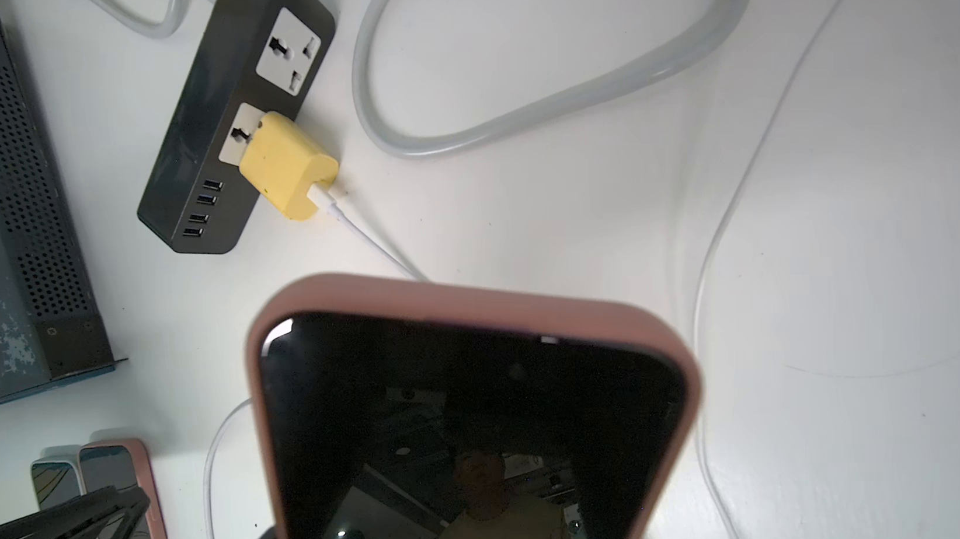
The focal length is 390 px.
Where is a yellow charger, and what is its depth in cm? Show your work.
Location: (284, 163)
Edges: (262, 194), (312, 139)
Size in the image = sqrt((312 - 262)^2 + (194 - 139)^2) = 74 px
Physical size: about 4.3 cm
Distance from the camera = focal length * physical size / size in the image = 390 * 4.3 / 74 = 22.7 cm
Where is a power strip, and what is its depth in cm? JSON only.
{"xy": [268, 31], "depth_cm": 20.6}
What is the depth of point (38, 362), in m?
0.294
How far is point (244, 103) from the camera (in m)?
0.218
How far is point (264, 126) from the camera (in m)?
0.229
